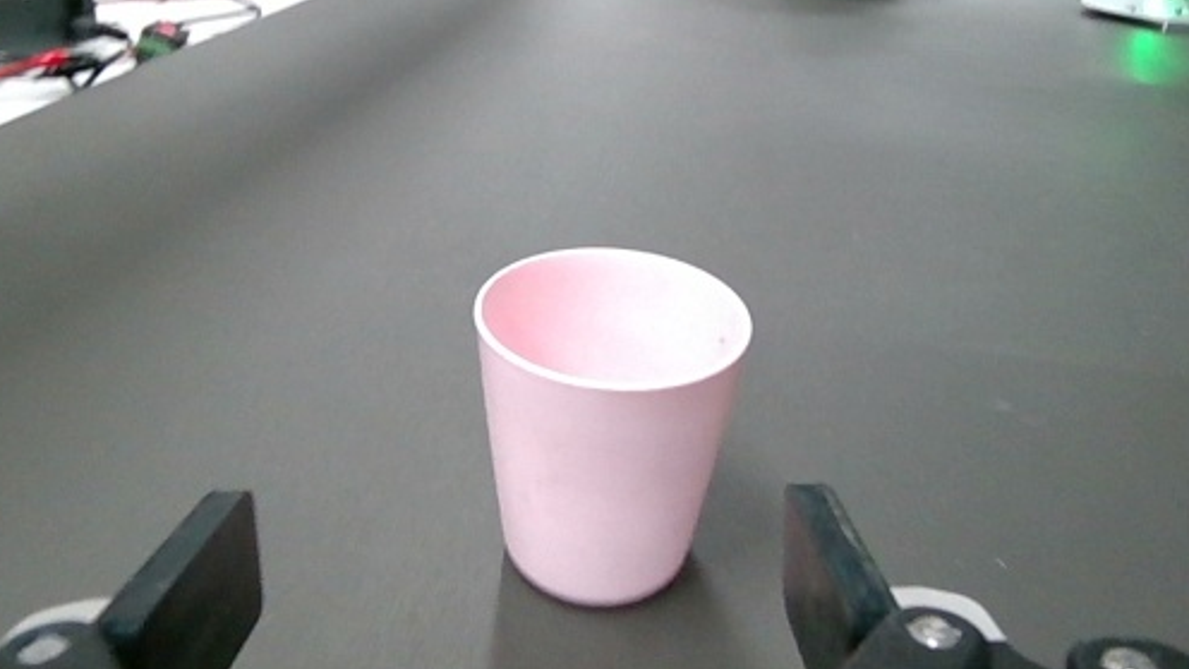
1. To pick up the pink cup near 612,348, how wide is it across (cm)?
6.5 cm.
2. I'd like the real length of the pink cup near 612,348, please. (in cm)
10.0 cm.
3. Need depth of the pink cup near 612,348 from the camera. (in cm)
28.5 cm.
